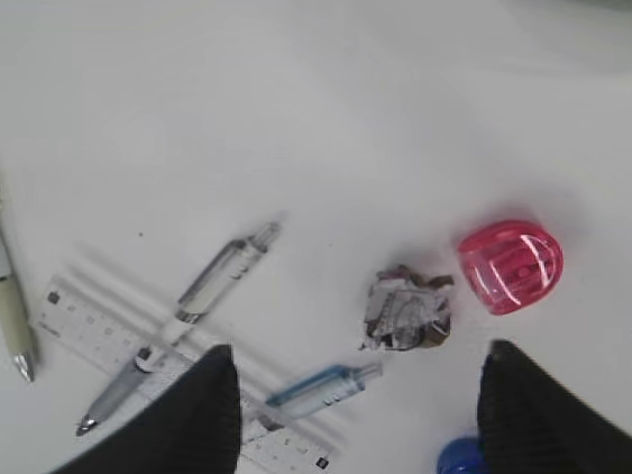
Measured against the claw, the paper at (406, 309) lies right.
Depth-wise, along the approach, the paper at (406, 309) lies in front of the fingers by 10.0 centimeters.
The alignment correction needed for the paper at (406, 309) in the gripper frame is 2.3 centimeters to the right and 4.9 centimeters down.
